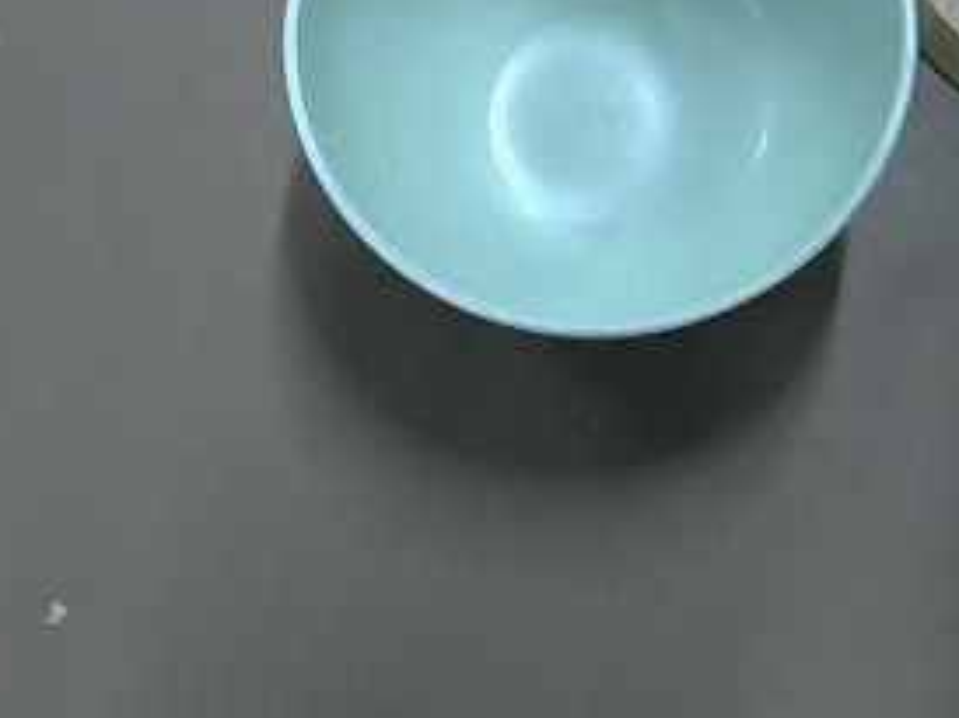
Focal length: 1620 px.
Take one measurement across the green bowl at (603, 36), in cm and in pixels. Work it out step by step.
True size: about 13.3 cm
Opposite edges: (285, 40), (915, 40)
Apparent size = 915 - 285 = 630 px
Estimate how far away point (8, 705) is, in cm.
37.7
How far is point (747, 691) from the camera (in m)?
0.367
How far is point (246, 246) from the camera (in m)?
0.397
